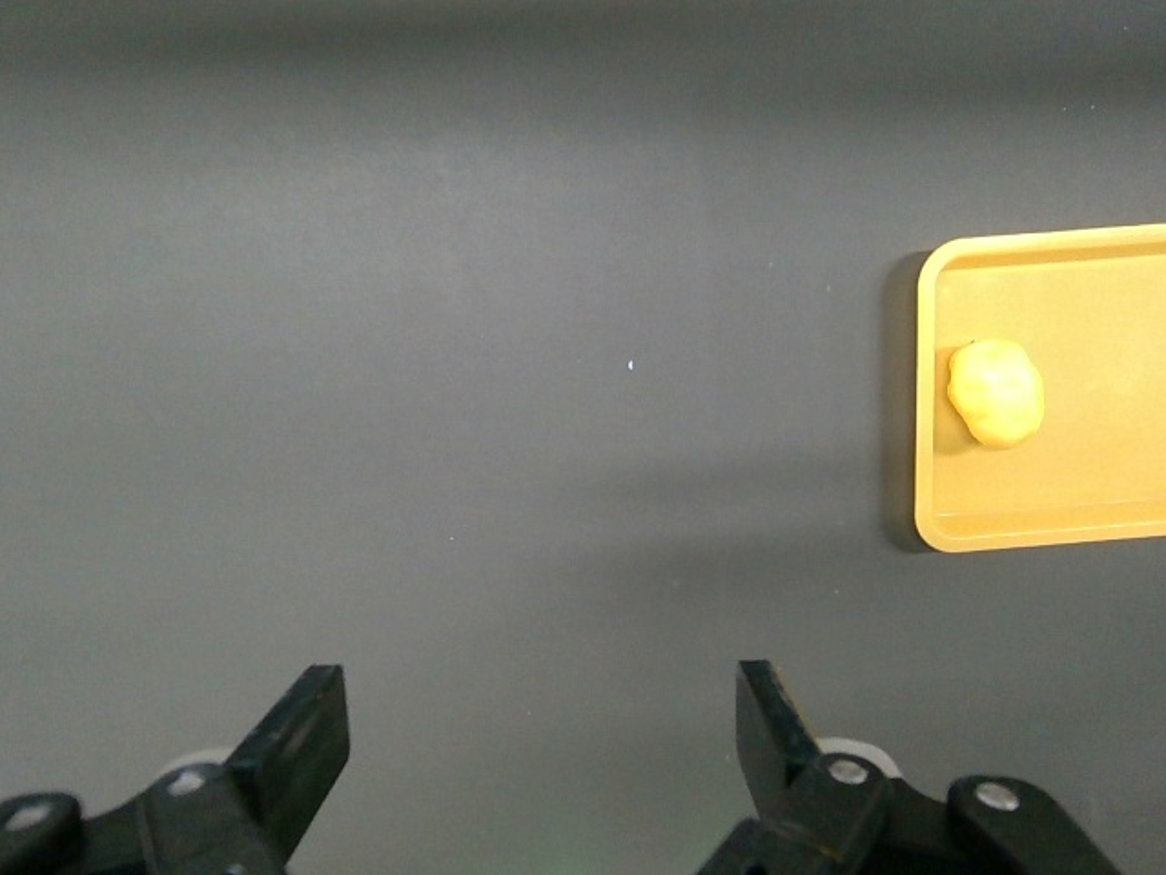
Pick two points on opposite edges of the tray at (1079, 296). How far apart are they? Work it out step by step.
Actual span ≈ 26.4 cm
Opposite edges: (1040, 234), (1040, 544)
Span in pixels = 544 - 234 = 310 px
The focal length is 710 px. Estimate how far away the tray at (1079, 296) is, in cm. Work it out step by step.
Distance from the camera = focal length * actual span / span in pixels = 710 * 26.4 / 310 = 60.5 cm
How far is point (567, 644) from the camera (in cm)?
65.0
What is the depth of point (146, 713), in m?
0.66
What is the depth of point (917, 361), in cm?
60.8
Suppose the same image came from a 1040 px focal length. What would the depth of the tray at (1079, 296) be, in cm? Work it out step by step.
Distance from the camera = focal length * actual span / span in pixels = 1040 * 26.4 / 310 = 88.6 cm
